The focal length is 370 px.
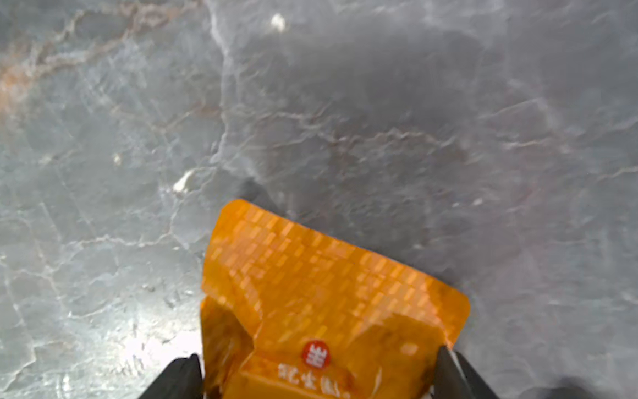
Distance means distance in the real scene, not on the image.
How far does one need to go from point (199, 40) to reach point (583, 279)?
11.6 cm

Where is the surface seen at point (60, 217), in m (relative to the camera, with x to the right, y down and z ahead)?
(-0.076, 0.005, 0.107)

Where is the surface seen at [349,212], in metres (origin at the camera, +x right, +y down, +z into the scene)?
(0.008, 0.003, 0.100)

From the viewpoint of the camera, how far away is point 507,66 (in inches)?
3.60

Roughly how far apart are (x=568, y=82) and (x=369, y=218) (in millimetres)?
58

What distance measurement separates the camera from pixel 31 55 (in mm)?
99

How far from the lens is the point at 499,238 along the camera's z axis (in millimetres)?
99

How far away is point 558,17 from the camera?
0.291ft

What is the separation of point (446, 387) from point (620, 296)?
53 mm

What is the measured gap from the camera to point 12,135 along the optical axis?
0.103 metres

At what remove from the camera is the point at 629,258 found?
0.098m

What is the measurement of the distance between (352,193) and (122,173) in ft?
0.212

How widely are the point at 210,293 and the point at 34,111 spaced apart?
0.230 ft

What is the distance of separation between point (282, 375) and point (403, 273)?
1.45 inches

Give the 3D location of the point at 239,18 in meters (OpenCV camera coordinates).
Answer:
(-0.021, -0.044, 0.093)

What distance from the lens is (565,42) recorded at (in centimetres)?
9.0

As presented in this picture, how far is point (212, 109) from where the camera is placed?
9.8cm

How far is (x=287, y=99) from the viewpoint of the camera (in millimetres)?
96
